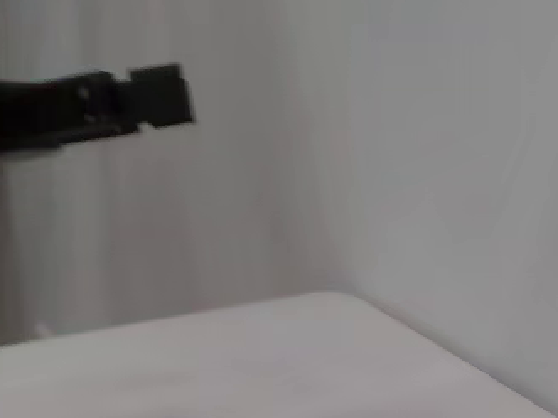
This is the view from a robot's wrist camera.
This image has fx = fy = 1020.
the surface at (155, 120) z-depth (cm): 35
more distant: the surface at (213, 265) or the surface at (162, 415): surface at (213, 265)
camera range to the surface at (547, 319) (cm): 63
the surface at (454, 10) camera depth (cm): 68
